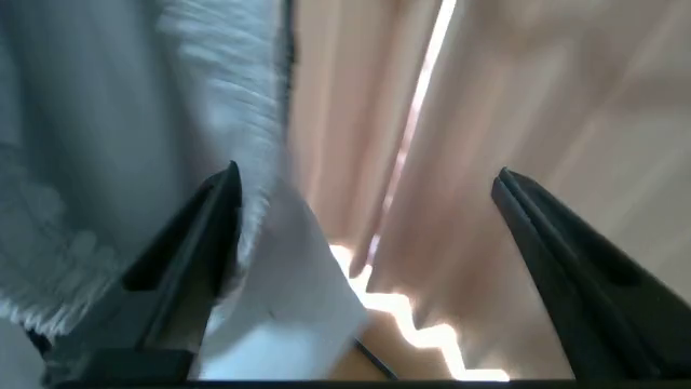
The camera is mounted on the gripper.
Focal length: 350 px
Of the point at <487, 63> and the point at <577, 26>, which sits deeper in the scene?
Answer:
point at <487, 63>
distance camera the point at <520, 62>
Give it in millimetres. No need to be exact.
Answer:
533
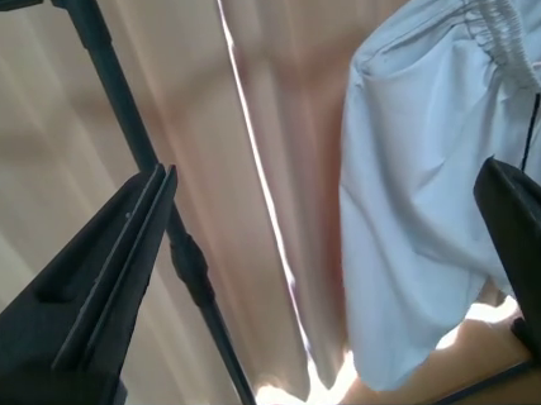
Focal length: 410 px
Of the point at <251, 201> and the point at <509, 385>, which sits deeper in the scene?
Answer:
point at <509, 385>
distance camera the point at <446, 377>
Give it in millimetres. No need to be exact.
Answer:
1090
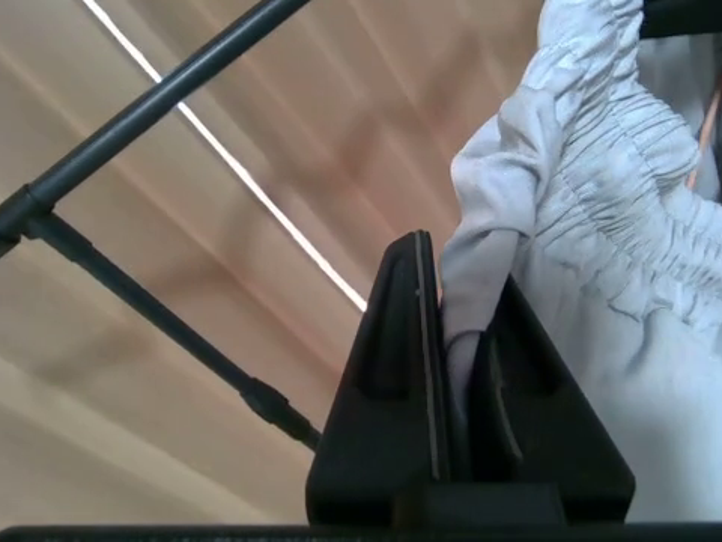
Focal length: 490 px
distance camera the point at <84, 471>
Give it in millimetres. No need to be exact.
Answer:
790
